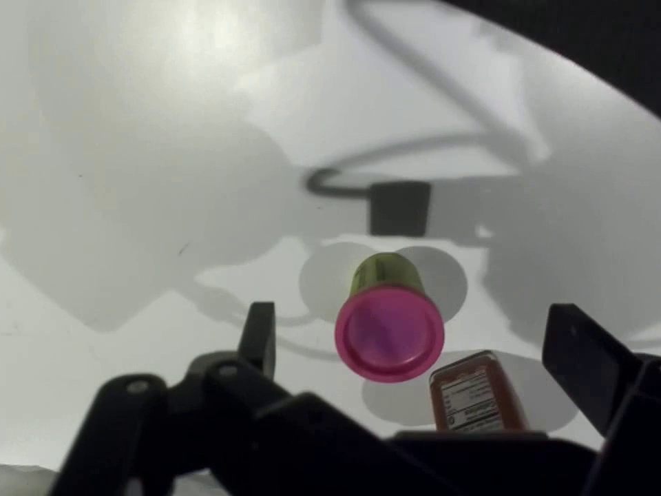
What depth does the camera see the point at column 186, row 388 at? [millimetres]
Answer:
Approx. 116 mm
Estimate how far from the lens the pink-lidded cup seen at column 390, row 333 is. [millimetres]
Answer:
Approx. 239 mm
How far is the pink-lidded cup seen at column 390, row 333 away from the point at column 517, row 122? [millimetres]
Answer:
Approx. 118 mm
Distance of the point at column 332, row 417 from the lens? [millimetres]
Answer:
Approx. 92 mm
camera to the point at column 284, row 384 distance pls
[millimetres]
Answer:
Approx. 317 mm
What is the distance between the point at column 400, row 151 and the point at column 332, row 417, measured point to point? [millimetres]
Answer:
Approx. 183 mm
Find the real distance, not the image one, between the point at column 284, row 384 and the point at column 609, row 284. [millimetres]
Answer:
Approx. 195 mm
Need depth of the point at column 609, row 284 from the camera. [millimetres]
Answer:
Approx. 274 mm
